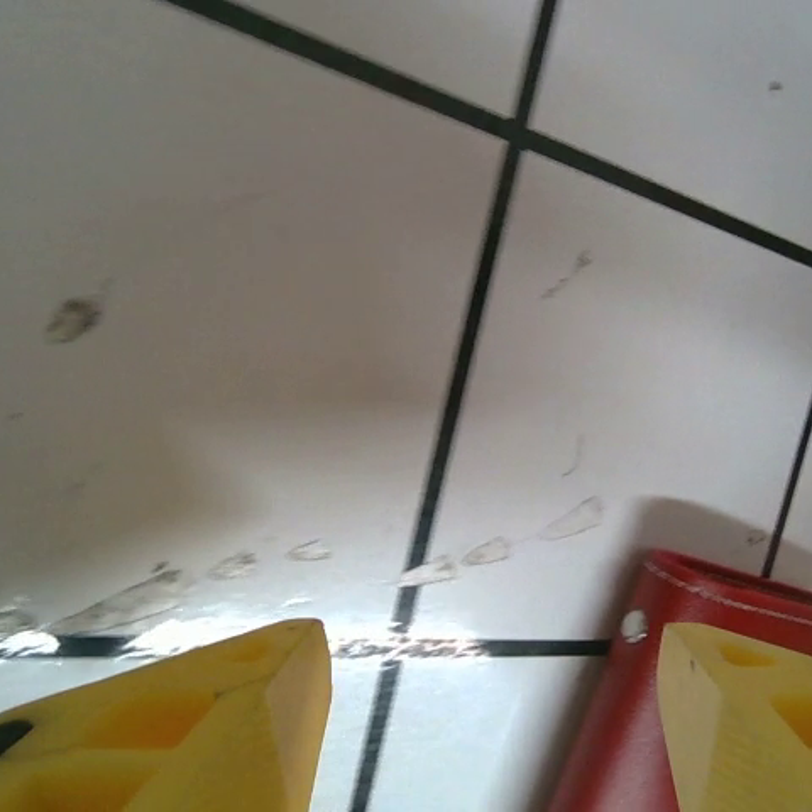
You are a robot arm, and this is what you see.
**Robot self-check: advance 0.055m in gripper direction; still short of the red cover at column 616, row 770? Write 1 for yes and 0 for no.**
0

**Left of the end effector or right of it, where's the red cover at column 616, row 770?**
Right

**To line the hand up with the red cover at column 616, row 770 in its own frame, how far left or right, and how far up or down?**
0.026m right; 0.058m down

